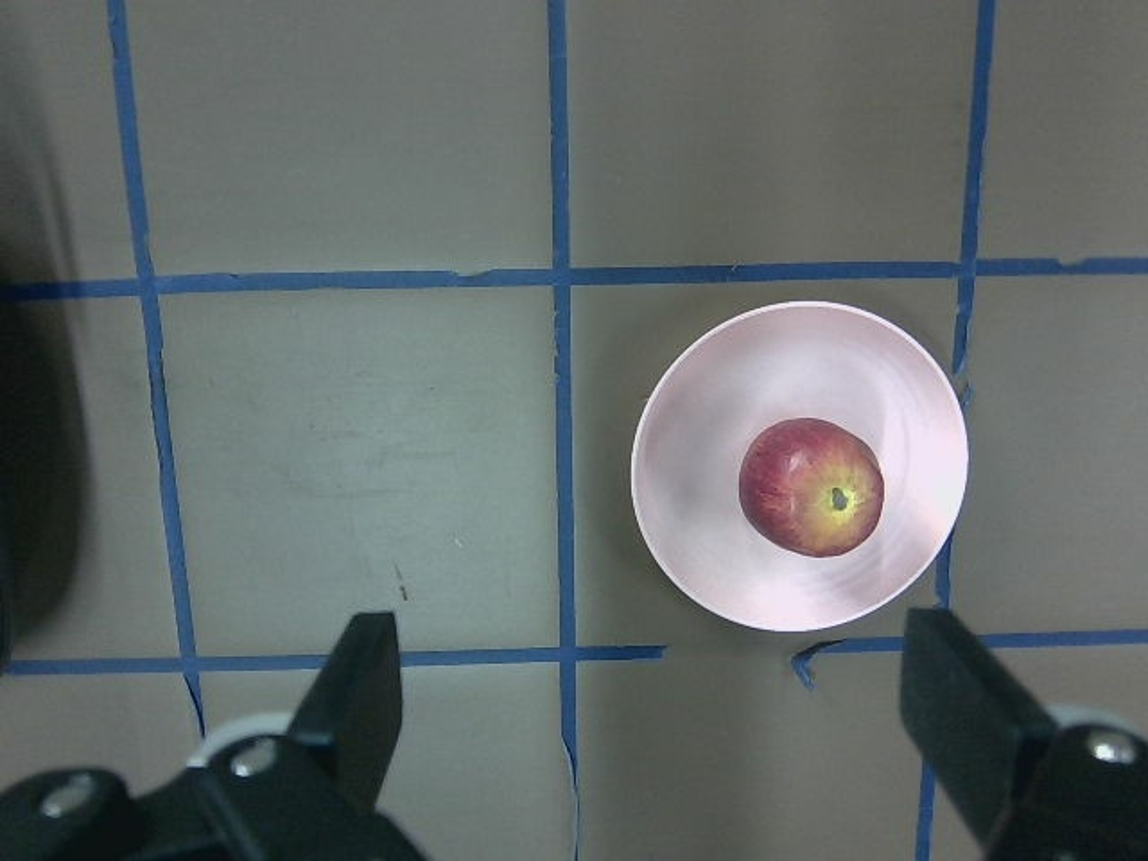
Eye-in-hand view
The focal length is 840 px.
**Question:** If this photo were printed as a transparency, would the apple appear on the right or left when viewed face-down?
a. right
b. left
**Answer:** b

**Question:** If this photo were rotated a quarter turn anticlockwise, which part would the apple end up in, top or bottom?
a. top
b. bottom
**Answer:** a

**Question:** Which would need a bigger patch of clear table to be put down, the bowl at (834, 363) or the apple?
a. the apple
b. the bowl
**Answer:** b

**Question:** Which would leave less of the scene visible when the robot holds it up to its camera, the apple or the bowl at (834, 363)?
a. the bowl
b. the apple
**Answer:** a

